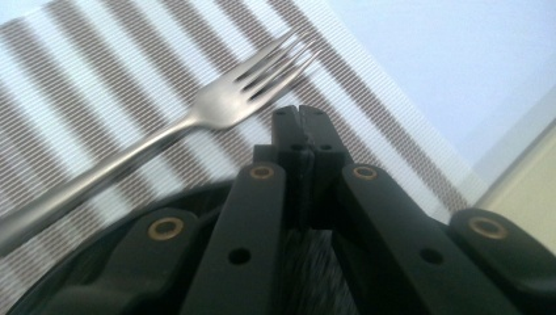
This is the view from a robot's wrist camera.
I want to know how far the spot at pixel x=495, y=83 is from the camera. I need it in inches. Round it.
Around 7 in.
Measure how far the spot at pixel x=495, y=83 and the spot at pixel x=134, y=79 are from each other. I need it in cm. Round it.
Around 20 cm.
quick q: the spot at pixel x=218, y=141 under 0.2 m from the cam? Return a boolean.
True
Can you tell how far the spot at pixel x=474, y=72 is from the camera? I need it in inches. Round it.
Around 6 in.
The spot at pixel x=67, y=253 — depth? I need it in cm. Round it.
Around 11 cm.
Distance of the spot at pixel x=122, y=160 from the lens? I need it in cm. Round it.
Around 12 cm.
